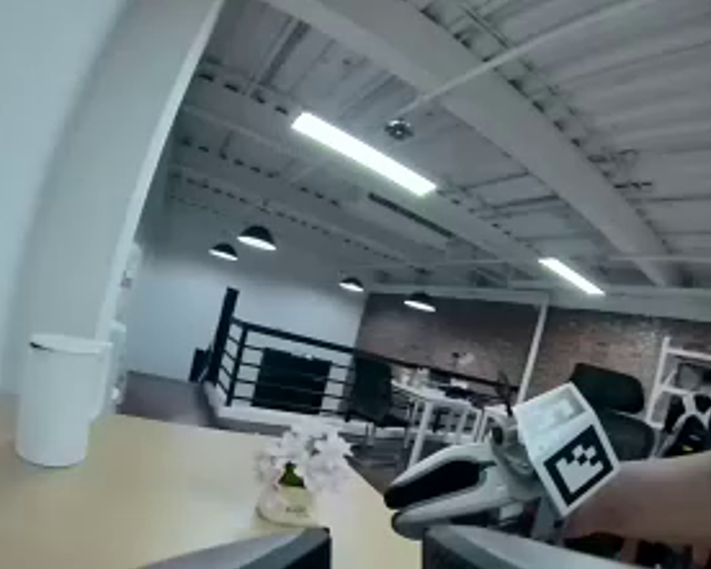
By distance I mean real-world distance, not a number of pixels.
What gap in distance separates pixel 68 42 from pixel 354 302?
4.53 metres

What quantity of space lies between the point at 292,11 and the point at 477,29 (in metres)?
1.09

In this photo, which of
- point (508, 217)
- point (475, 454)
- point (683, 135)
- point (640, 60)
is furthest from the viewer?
point (508, 217)

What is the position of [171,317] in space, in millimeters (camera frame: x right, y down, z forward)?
(-2294, 389, 4577)

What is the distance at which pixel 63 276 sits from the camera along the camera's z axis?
111.3 cm

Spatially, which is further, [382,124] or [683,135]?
[382,124]

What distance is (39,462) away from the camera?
0.55 metres

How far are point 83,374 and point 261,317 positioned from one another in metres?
4.24

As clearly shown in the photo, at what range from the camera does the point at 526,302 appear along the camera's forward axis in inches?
185.50

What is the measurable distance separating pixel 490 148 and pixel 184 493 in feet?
11.05

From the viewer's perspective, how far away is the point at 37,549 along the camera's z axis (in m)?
0.35

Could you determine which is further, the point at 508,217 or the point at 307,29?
the point at 508,217

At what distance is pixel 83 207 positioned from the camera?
3.755 feet

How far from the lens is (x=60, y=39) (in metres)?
0.68

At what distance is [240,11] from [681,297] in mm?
5347

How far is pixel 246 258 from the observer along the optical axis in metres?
4.80

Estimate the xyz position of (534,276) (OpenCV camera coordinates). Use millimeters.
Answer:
(2289, -126, 4736)

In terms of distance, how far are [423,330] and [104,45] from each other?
182.24 inches

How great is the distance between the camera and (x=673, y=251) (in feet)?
12.07

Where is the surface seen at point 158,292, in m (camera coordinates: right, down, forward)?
(-2.439, 0.064, 4.540)

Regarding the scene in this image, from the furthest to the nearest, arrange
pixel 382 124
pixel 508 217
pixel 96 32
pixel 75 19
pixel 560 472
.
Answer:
pixel 508 217
pixel 382 124
pixel 96 32
pixel 75 19
pixel 560 472

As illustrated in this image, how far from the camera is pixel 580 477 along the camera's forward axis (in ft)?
0.92

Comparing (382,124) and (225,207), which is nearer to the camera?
(382,124)
